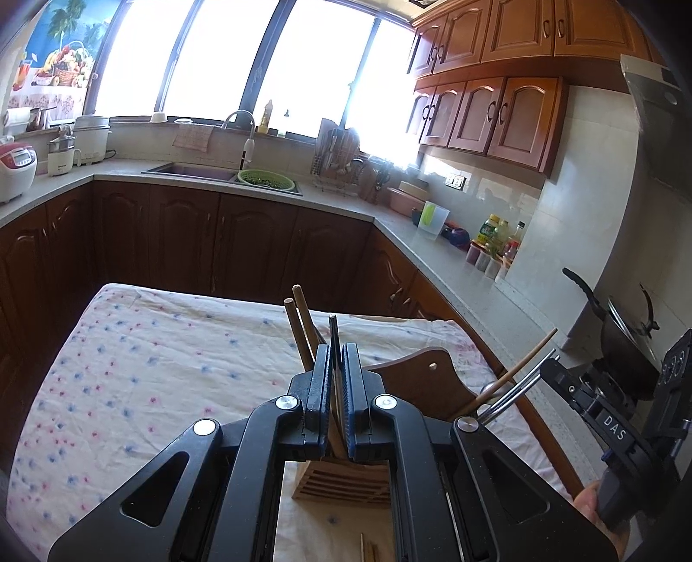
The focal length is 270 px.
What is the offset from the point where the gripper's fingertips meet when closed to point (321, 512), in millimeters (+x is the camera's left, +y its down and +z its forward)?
(12, 196, 65)

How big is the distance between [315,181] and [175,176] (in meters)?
0.823

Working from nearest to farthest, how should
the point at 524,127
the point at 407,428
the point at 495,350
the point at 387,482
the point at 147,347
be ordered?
the point at 407,428 → the point at 387,482 → the point at 147,347 → the point at 495,350 → the point at 524,127

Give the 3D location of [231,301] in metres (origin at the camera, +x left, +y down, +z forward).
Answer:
(0.181, 0.031, 0.452)

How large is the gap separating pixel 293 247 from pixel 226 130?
2.888 feet

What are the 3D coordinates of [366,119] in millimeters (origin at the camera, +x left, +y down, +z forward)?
(-236, -1177, 1638)

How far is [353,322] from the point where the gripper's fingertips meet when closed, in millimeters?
380

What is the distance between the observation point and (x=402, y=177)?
1.689m

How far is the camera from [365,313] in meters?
1.182

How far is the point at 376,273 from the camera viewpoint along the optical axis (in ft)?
3.736

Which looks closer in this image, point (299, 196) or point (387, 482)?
point (387, 482)

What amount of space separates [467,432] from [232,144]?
1.702m

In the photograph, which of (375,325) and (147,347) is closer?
(147,347)

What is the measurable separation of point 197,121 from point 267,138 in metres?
0.566

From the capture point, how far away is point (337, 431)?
0.501 feet

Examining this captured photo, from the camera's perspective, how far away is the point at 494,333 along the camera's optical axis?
0.529 meters

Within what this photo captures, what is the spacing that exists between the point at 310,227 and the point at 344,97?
1.097 m

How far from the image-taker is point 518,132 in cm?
71.1

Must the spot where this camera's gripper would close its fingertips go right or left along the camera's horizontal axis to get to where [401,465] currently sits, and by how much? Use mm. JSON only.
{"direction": "right", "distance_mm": 17}

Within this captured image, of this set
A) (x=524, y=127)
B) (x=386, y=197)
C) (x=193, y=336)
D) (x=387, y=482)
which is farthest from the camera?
(x=386, y=197)

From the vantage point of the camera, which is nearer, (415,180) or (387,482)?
(387,482)

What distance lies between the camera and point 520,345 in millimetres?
513

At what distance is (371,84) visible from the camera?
59.39 inches

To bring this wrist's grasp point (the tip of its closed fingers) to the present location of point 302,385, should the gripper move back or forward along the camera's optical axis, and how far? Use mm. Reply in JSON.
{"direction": "back", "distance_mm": 33}

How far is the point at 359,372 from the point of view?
103mm

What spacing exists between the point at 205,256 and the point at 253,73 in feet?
4.178

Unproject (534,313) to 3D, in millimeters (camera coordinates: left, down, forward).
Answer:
(-656, 95, 684)
